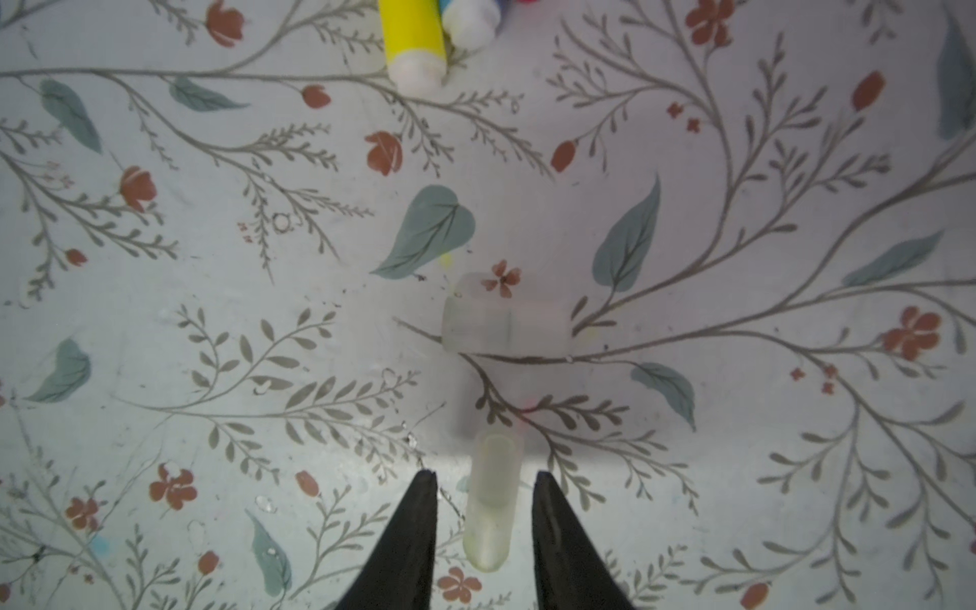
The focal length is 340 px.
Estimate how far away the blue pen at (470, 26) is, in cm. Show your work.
Actual size ≈ 1.4 cm
Opposite edges: (443, 26), (497, 26)
Size in the image = 497 − 443 = 54 px
Depth = focal length × actual size / size in the image = 340 × 1.4 / 54 = 8.8 cm
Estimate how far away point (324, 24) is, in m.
0.096
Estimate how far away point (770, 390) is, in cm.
10.7
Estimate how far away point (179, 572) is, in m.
0.123
